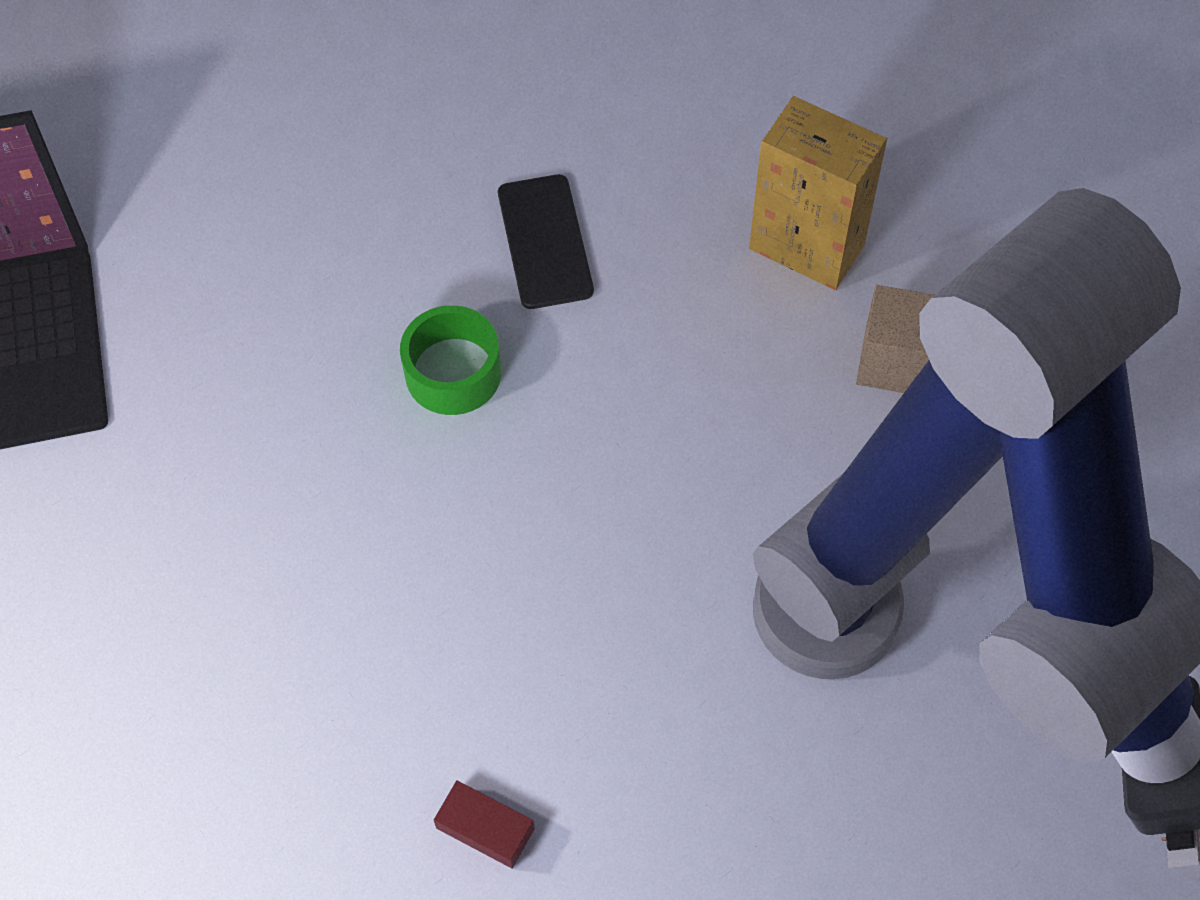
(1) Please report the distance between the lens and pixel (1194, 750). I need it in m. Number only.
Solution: 1.15
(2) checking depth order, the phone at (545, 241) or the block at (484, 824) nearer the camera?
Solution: block
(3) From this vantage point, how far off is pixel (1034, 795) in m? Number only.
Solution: 1.51
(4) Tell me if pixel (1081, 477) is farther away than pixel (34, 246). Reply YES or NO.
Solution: NO
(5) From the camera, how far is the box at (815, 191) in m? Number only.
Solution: 1.63
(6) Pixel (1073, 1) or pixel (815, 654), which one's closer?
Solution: pixel (815, 654)
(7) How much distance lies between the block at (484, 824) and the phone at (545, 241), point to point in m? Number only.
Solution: 0.60
